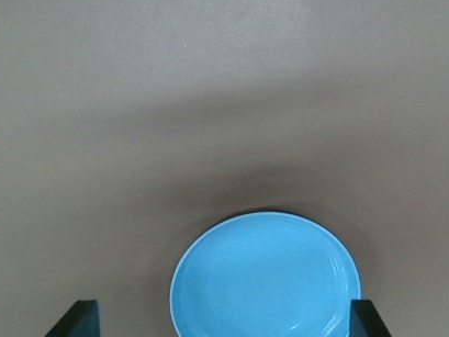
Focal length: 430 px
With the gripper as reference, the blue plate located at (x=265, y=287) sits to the right.
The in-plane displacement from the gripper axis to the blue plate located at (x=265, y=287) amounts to 0.9 in right and 4.4 in down.
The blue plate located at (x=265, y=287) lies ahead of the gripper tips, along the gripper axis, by 11.1 in.
